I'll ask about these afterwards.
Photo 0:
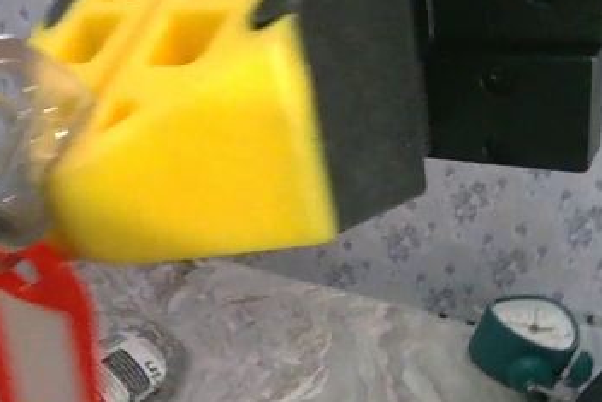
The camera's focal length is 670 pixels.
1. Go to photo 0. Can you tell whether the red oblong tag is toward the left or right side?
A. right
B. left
B.
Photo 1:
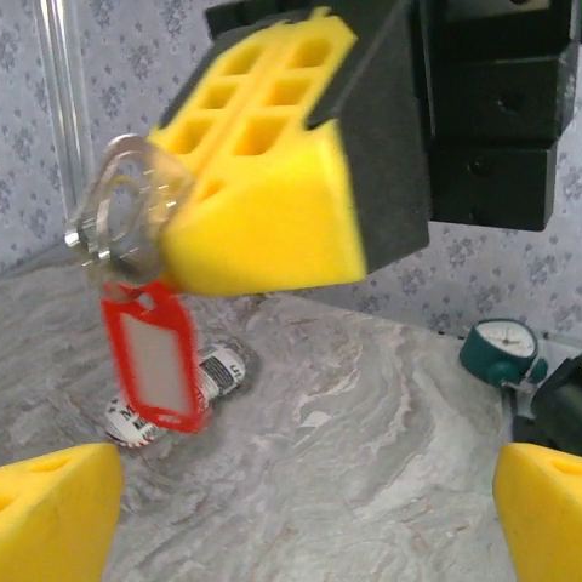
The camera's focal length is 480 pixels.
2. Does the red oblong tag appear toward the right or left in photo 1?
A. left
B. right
A.
